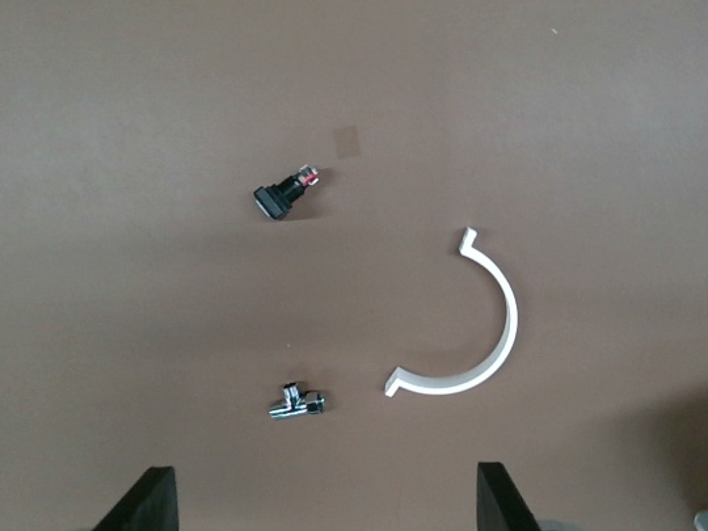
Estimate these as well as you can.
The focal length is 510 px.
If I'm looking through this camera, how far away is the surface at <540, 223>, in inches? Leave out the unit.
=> 19.6
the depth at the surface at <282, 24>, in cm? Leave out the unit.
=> 49.2
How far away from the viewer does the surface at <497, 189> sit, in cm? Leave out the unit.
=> 49.8
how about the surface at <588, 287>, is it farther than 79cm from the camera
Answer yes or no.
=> No.
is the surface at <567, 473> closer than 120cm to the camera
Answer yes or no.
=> Yes.
